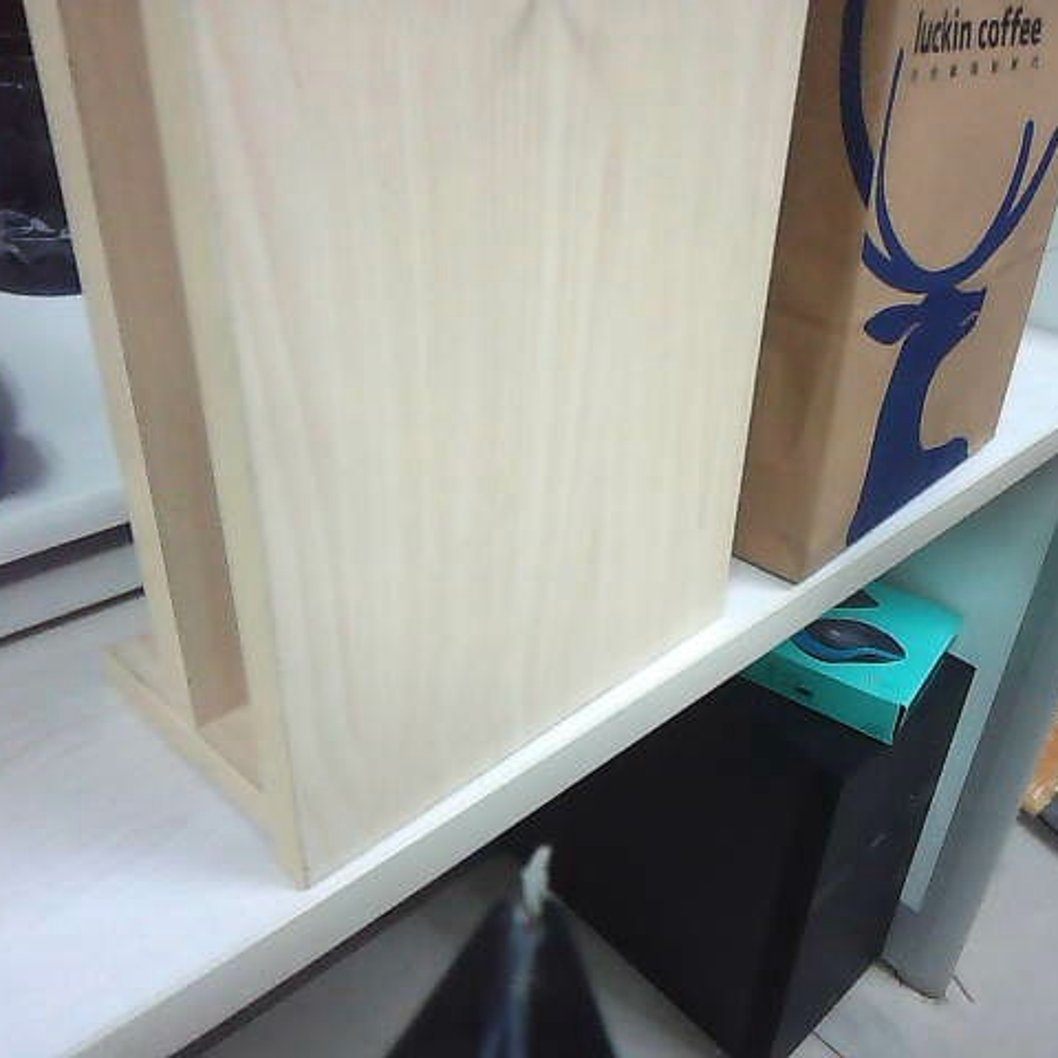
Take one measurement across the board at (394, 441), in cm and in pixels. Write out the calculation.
Actual size ≈ 20.2 cm
Edge pixels: (117, 441), (743, 441)
Size in the image = 743 - 117 = 626 px
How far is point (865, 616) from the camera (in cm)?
86.5
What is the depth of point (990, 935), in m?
1.21
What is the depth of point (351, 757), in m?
0.28
